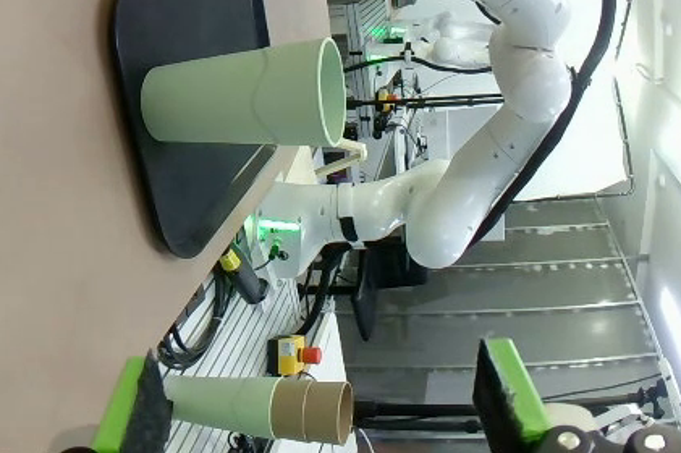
Taking its longest dimension, the mint cup seen at (280, 96) measures about 168 mm.
The black tray seen at (183, 10) lies at roughly 556 mm from the camera.
In reality, the mint cup seen at (280, 96) is 70 mm wide.
